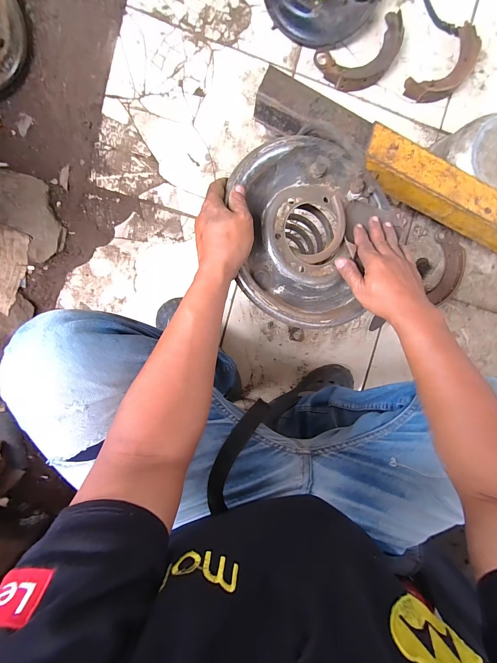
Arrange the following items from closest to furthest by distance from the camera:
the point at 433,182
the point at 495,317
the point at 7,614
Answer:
the point at 7,614, the point at 433,182, the point at 495,317

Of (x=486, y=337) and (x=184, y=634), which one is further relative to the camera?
(x=486, y=337)

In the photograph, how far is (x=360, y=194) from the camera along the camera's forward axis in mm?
400

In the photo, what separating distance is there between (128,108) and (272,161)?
478 millimetres

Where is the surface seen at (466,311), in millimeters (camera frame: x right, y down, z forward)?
(618, -57, 750)

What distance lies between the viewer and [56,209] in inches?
24.79

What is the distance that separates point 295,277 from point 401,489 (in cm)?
32.3

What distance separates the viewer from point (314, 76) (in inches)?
25.47

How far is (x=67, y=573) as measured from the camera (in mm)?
162

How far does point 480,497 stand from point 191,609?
11.21 inches

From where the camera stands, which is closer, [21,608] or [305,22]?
[21,608]

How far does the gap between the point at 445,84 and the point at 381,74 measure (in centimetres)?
16.4

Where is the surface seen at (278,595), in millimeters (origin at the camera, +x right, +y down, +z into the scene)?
(24, 209, 214)

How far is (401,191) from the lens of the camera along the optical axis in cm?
56.4

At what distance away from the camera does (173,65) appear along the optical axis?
2.058ft

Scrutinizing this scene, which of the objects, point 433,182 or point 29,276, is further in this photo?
point 29,276

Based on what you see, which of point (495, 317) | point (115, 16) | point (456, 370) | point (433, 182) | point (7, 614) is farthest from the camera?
point (495, 317)

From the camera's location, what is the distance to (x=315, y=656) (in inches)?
6.41

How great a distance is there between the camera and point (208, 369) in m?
0.29

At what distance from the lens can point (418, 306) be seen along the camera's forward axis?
0.32 m

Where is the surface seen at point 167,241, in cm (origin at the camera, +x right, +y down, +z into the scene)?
(-19.4, -21.8, 66.5)

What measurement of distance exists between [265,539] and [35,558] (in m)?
0.20

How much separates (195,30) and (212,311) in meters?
0.75
